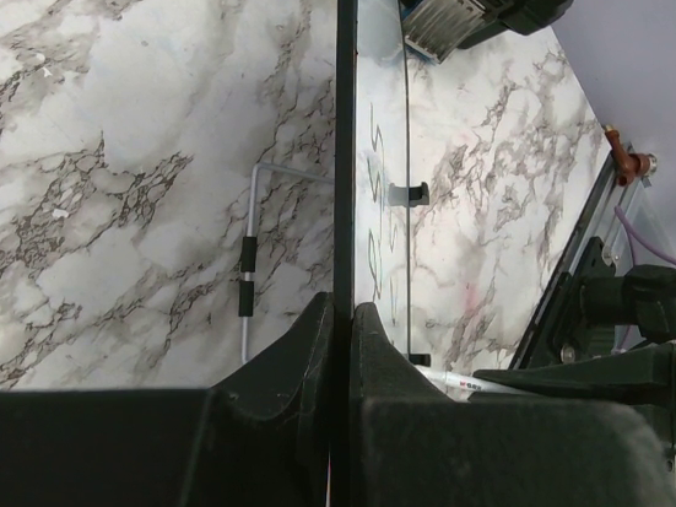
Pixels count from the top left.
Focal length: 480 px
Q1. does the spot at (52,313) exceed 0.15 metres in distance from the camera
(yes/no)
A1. Yes.

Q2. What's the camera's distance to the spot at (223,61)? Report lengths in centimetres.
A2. ~36 centimetres.

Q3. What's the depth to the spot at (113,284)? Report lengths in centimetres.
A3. ~31 centimetres.

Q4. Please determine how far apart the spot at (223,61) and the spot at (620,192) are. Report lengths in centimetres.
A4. ~64 centimetres.

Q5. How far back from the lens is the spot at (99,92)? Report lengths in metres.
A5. ~0.31 metres.

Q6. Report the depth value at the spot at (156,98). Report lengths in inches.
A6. ~13 inches.

